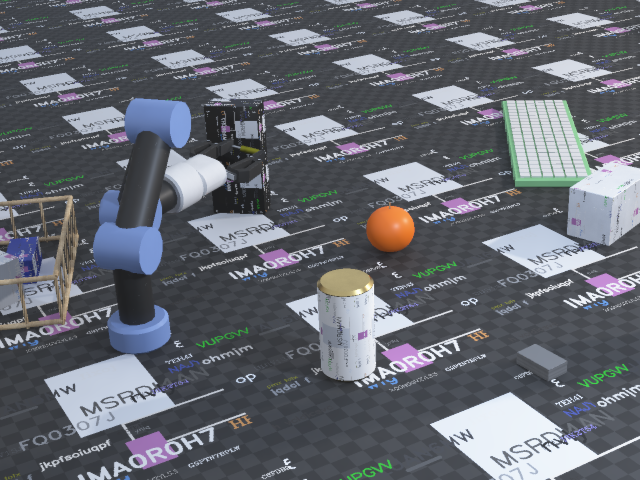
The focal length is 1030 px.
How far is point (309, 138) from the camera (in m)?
2.013
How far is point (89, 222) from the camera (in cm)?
169.1
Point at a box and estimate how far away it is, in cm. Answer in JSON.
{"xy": [605, 204], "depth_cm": 150.4}
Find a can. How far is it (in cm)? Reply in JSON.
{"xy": [346, 324], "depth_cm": 118.9}
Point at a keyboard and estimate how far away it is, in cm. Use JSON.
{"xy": [543, 144], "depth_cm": 187.6}
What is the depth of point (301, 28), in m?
2.824
